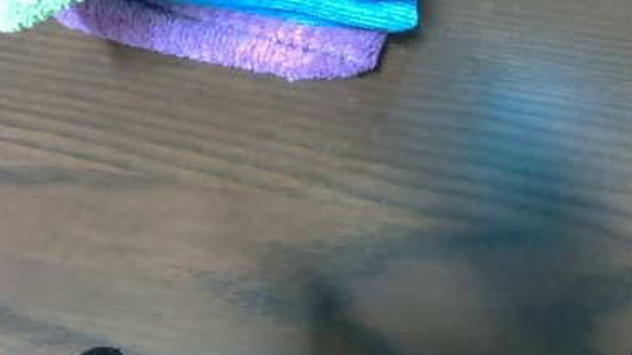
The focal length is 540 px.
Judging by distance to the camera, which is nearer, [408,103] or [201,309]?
[201,309]

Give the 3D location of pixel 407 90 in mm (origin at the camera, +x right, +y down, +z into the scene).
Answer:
(40, -37, 230)

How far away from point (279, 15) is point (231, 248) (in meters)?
0.098

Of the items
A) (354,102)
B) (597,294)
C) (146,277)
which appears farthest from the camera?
(354,102)

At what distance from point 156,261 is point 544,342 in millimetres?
145

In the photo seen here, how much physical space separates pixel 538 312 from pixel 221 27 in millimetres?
175

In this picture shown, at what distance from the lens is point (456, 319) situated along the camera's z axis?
18.7 cm

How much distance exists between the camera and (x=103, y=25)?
24.9 cm

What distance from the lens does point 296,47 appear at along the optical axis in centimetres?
23.3

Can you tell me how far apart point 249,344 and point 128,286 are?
5.2 cm

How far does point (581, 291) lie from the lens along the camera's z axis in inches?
7.32

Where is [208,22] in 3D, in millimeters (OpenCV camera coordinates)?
(-47, -68, 242)

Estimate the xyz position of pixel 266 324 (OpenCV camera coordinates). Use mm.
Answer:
(-17, 52, 195)

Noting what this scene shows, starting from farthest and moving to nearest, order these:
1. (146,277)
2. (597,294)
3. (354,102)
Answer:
1. (354,102)
2. (146,277)
3. (597,294)

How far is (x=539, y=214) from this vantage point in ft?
0.654

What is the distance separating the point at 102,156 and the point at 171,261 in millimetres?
58

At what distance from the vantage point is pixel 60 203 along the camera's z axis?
0.738 feet

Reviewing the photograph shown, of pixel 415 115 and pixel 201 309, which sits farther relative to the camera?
pixel 415 115

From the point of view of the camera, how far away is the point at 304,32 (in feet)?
0.751

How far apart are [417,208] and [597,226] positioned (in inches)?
2.71

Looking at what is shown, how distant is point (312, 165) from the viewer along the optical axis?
0.220 meters

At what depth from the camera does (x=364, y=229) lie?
20.5 cm
